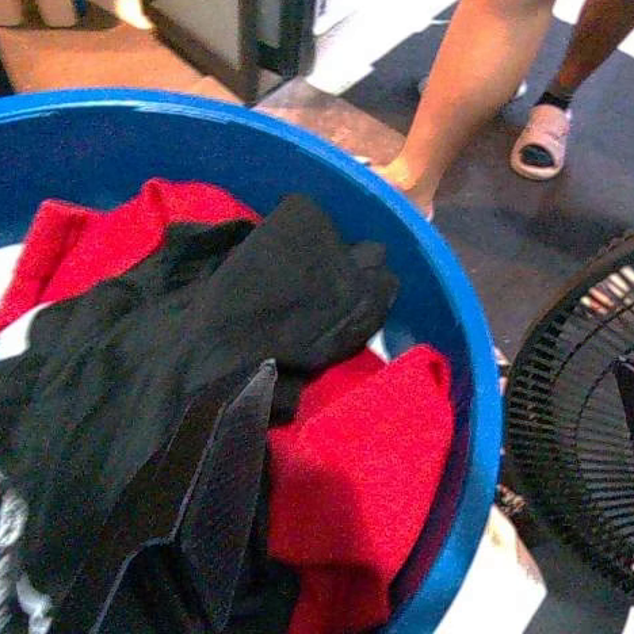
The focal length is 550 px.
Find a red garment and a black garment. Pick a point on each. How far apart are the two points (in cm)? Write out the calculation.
Red garment: at (348, 501), depth ≈ 20.8 cm
Black garment: at (225, 301), depth ≈ 20.5 cm
Offset in the image plane ≈ 8.9 cm
Depth offset = 20.8 − 20.5 = 0.3 cm
Straight-line distance = √(offset in the image plane² + depth offset²) = √(8.9² + 0.3²) = 8.9 cm
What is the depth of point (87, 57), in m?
0.997
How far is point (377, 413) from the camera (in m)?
0.234
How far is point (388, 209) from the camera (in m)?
0.294
